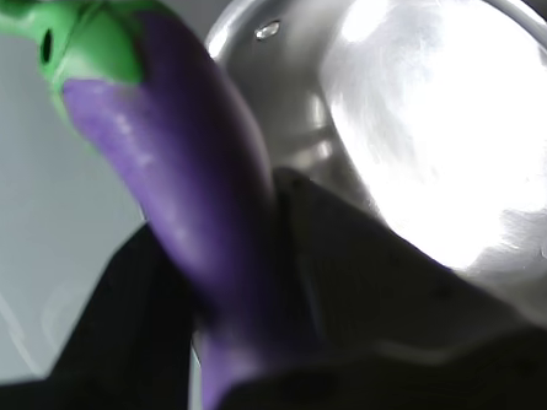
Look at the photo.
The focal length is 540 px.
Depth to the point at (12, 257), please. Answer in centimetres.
44.4 centimetres
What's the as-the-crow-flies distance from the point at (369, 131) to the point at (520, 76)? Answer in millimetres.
102 millimetres
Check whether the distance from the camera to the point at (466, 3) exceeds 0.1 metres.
Yes
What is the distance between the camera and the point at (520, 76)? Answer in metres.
0.242 metres
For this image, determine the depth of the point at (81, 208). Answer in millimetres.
479 millimetres
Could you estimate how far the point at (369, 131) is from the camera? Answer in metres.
0.313 metres
